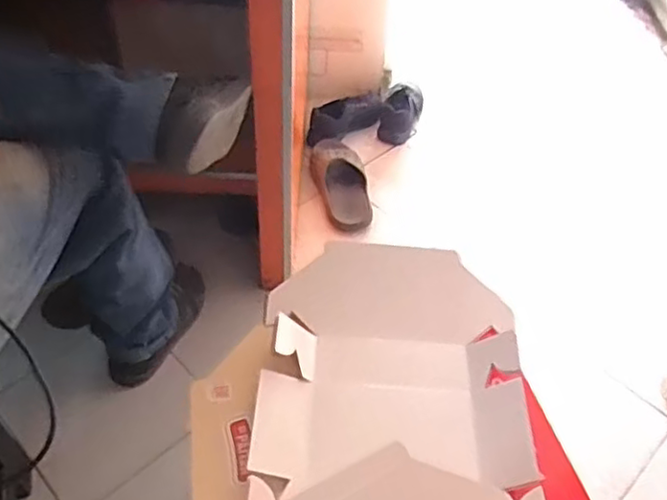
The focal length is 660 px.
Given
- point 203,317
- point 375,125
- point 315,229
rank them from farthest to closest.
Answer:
point 375,125 → point 315,229 → point 203,317

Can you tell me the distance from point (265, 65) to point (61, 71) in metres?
0.294

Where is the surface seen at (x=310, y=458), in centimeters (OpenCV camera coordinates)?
(-2.1, 19.9, 62.4)

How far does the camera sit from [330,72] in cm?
155.0

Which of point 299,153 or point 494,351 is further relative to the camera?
point 299,153

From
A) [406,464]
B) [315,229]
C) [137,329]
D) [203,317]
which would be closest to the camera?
[406,464]

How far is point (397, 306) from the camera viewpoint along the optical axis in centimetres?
73.3

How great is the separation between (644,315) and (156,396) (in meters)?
1.012

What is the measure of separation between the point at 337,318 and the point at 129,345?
1.562 ft

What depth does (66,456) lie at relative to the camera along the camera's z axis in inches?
40.10

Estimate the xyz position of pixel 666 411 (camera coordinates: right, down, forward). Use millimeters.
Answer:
(593, 288, 1167)

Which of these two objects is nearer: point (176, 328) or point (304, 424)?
point (304, 424)

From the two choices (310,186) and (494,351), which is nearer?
(494,351)

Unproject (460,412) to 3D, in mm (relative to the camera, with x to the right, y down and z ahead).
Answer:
(129, 165, 666)

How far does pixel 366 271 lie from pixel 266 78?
352 millimetres

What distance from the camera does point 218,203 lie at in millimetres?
1159

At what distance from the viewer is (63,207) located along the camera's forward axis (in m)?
0.747

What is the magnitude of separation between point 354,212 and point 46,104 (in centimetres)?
74.9

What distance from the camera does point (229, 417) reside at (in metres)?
0.649

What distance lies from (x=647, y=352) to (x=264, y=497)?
3.247ft

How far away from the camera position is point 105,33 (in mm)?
1065

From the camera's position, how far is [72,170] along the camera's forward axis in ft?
2.485

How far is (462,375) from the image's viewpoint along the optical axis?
68.6 centimetres
